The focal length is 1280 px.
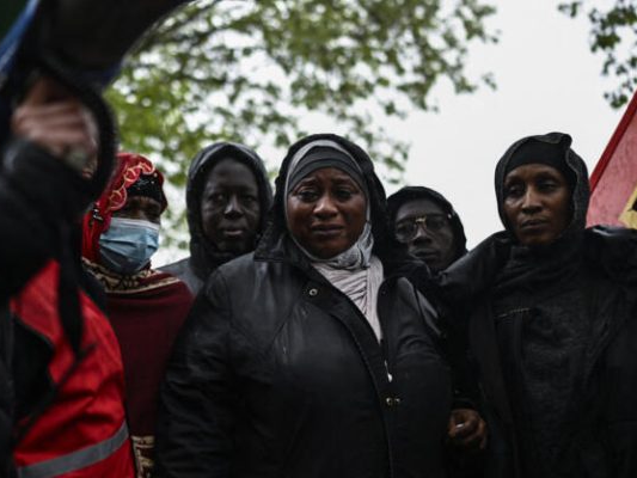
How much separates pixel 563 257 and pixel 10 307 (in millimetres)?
3237

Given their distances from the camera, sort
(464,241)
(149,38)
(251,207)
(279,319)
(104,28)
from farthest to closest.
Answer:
(149,38) > (464,241) > (251,207) > (279,319) > (104,28)

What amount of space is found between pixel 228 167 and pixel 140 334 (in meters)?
1.38

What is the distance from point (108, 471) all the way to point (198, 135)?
44.4ft

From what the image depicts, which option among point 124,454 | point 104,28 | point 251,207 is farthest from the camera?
point 251,207

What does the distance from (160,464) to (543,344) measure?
4.97 ft

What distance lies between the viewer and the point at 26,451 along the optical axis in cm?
329

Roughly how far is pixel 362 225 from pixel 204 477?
1.22 m

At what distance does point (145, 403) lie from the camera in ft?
15.1

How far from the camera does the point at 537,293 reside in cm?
495

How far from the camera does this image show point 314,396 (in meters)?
4.24

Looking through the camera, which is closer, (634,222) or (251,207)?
(251,207)

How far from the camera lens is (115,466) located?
353 cm

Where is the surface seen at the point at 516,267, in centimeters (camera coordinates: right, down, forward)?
(77, 11, 505)

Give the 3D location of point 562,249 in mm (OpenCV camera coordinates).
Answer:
(946, 40, 5044)

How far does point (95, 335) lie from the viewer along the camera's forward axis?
3390 mm

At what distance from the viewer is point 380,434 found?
167 inches

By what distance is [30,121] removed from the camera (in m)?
1.50

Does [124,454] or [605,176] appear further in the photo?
[605,176]

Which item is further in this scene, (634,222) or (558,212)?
(634,222)

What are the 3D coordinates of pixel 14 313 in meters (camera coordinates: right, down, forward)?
(-0.55, 0.14, 2.30)

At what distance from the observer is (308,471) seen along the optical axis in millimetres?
4184

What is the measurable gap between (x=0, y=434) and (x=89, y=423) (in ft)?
4.56
